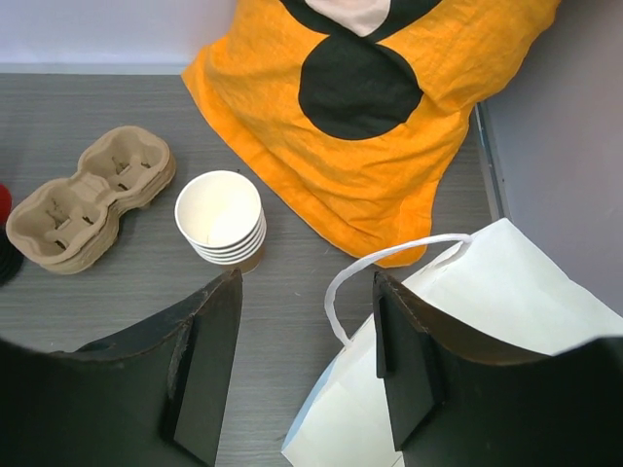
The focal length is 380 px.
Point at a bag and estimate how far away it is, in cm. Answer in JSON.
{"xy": [348, 122], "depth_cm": 46.0}
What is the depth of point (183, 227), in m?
0.385
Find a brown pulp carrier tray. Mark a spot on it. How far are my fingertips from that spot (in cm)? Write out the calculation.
Where the fingertips would meet: pixel (305, 279), depth ≈ 14.9 cm
Brown pulp carrier tray: pixel (63, 226), depth ≈ 50.0 cm
Ahead = object depth − fingertip depth = 50.0 − 14.9 = 35.1 cm
Right of the fingertips ≈ -32.7 cm
Down from the fingertips ≈ -2.7 cm
Total distance = √(ahead² + right² + down²) = √(35.1² + (-32.7)² + (-2.7)²) = 48.0 cm
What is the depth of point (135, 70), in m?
0.659
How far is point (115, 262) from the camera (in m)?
0.518
